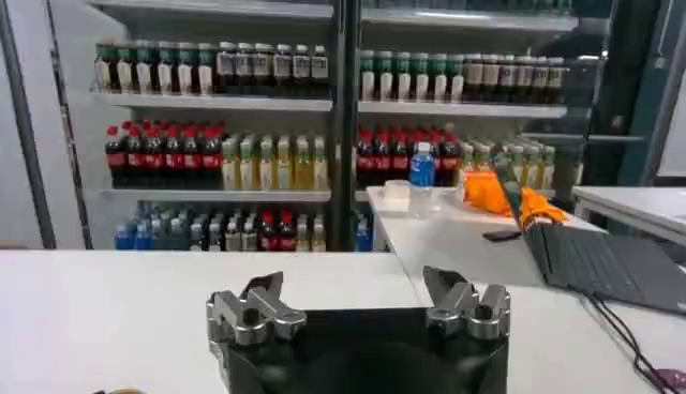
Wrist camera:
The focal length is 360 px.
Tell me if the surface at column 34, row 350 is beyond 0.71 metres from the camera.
No

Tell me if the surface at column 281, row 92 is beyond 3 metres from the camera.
No

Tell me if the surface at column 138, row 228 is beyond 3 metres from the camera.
No

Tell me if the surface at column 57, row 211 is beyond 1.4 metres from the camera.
Yes

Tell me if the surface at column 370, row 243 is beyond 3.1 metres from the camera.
No

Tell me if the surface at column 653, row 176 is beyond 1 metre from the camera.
Yes

